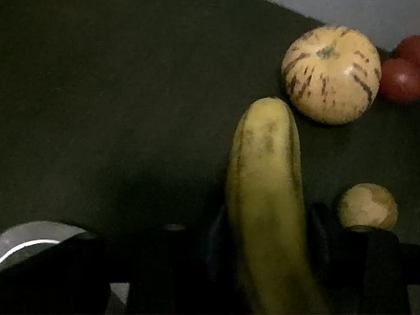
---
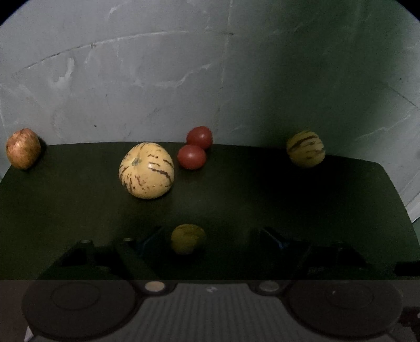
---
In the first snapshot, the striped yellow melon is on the right.
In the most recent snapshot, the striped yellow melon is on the left.
